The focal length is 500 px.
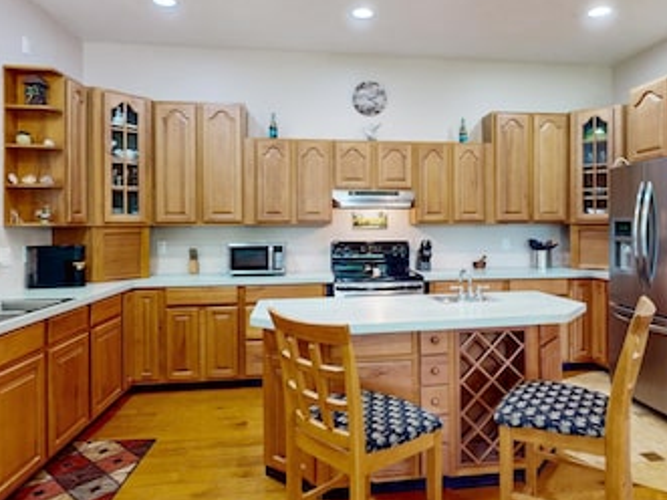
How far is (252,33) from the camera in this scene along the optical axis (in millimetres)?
4266

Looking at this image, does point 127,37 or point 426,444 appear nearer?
point 426,444

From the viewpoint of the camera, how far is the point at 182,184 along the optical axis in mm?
4451

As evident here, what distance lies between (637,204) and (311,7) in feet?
9.09

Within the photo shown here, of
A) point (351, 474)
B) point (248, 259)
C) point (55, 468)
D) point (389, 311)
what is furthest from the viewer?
point (248, 259)

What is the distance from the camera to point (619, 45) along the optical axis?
4353 millimetres

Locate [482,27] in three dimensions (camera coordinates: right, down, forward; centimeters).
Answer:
(126, -187, 399)

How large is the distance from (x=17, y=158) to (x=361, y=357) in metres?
2.96

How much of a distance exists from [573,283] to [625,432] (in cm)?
288

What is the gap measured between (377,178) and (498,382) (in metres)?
2.48

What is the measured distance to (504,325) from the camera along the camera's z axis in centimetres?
222

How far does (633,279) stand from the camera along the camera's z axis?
3.45 metres

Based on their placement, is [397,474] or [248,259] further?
[248,259]

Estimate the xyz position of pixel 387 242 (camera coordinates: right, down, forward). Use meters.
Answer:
(0.55, -0.08, 4.83)

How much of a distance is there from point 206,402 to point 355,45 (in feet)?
10.8

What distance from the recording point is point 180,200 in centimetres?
446

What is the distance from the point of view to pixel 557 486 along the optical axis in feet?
8.41

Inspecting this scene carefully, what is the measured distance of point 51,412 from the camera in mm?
2978

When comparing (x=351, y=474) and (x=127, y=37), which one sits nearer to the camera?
(x=351, y=474)

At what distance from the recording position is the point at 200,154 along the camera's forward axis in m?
4.44

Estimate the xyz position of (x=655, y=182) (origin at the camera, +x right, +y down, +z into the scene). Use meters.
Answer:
(2.18, -0.46, 3.18)

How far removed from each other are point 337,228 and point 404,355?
2601 mm

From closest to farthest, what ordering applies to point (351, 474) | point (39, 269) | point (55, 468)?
point (351, 474) → point (55, 468) → point (39, 269)
